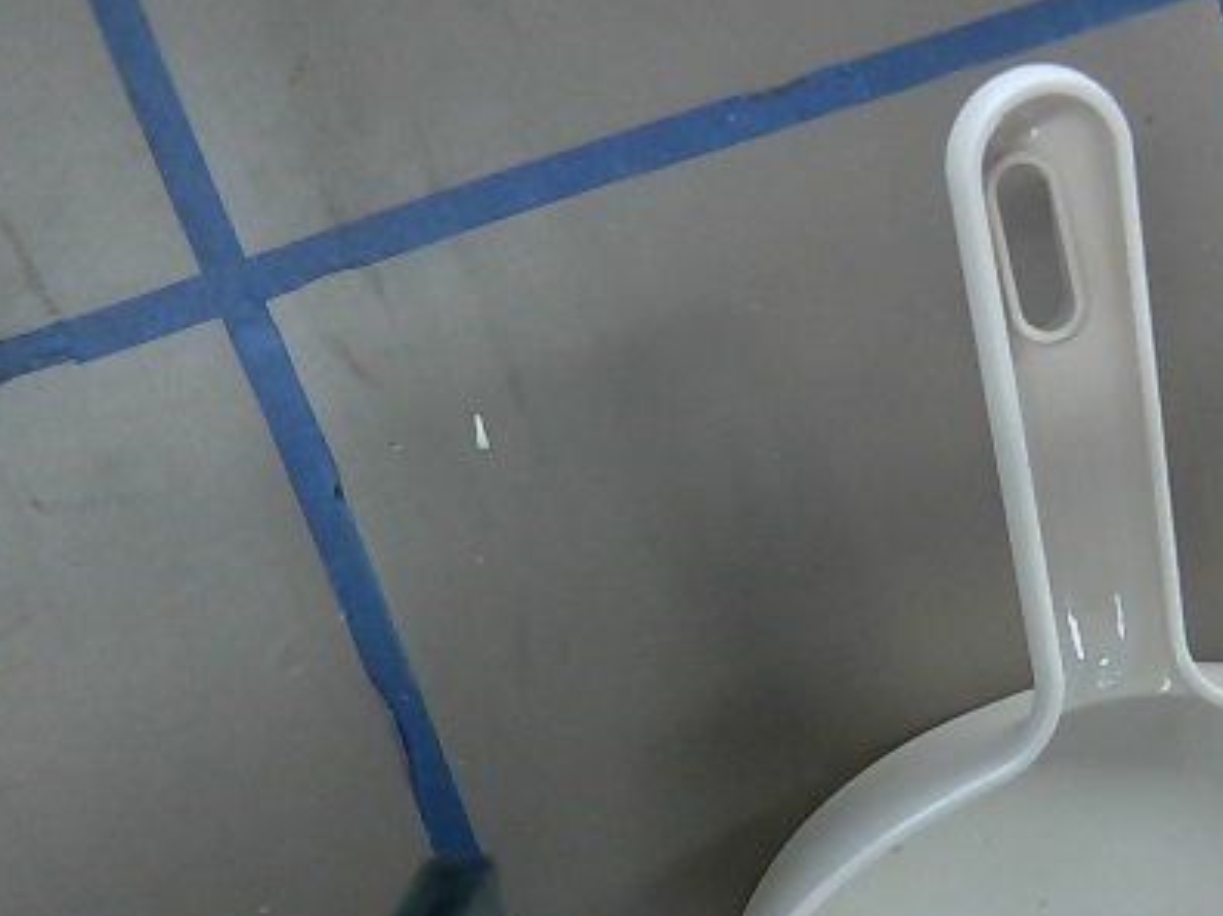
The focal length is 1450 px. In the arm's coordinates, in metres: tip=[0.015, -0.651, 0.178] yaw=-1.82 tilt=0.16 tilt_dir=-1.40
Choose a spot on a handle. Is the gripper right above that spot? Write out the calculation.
Handle: pixel (1041, 153)
Where the gripper would land: (780, 568)
Gap right in the picture ≈ 0.044 m
Gap up in the picture ≈ 0.089 m
Picture right, in the arm's axes = (cos(yaw), sin(yaw)) = (cos(-1.82), sin(-1.82)) = (-0.247, -0.969)
Picture up, in the arm's axes = (-sin(yaw), cos(yaw)) = (0.969, -0.247)
Move = gap right · picture right + gap up · picture up = 0.044 · (-0.247, -0.969) + 0.089 · (0.969, -0.247) = (0.075, -0.065) m
Target = tip + move = (0.015, -0.651) + (0.075, -0.065) = (0.090, -0.716) m
Distance to move = √(0.075² + (-0.065)²) = 0.099 m
Lined up (within 0.02 m)? 0.099 ≥ 0.02, so no
